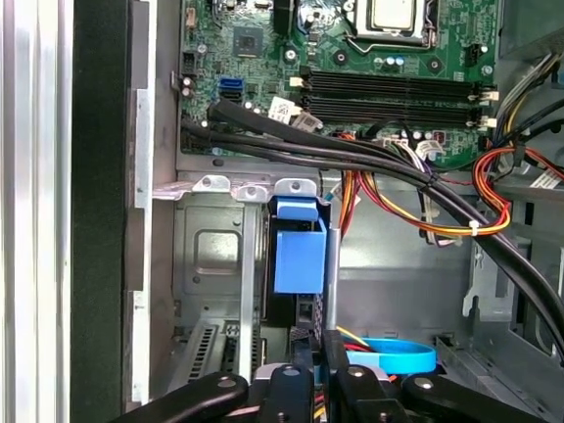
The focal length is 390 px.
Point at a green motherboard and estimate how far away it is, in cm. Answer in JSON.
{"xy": [230, 38], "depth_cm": 29.1}
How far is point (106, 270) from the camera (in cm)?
14.0
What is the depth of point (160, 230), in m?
0.266
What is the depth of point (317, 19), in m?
0.296
